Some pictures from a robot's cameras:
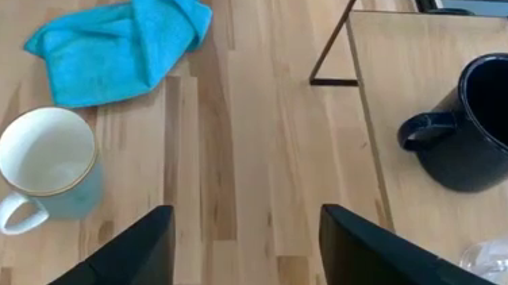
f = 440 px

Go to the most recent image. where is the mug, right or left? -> right
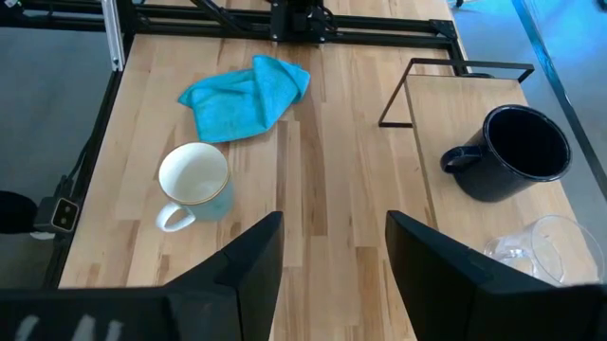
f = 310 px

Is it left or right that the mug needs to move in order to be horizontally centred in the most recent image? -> left
